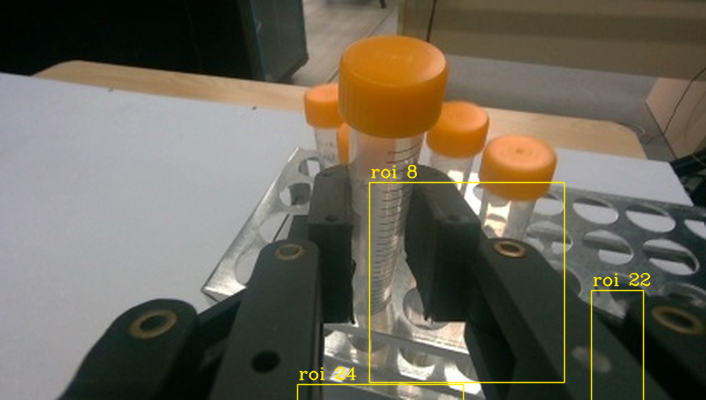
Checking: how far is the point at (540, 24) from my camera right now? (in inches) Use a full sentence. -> Relative to the camera, the point at (540, 24) sits at a depth of 47.4 inches.
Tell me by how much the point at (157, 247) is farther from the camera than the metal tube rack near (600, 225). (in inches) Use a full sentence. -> From the viewpoint, the point at (157, 247) is farther than the metal tube rack near (600, 225) by approximately 3.6 inches.
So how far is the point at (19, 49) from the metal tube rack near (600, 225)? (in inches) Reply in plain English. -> Straight-line distance, the point at (19, 49) to the metal tube rack near (600, 225): 56.3 inches.
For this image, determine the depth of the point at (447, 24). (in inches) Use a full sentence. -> From where the picture was taken, the point at (447, 24) is about 51.2 inches away.
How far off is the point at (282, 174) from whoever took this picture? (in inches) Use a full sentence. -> Looking through the camera, the point at (282, 174) is about 7.7 inches away.
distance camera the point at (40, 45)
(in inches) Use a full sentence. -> The distance between the lens and the point at (40, 45) is 41.7 inches.
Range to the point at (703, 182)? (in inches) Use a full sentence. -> The z-distance from the camera to the point at (703, 182) is 42.7 inches.
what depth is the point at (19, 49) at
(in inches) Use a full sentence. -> The distance between the lens and the point at (19, 49) is 40.1 inches.
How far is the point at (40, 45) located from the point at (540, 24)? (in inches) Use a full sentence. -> The distance separating the point at (40, 45) and the point at (540, 24) is roughly 61.5 inches.
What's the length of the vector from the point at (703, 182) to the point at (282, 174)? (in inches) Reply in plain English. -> Straight-line distance, the point at (703, 182) to the point at (282, 174): 55.7 inches.
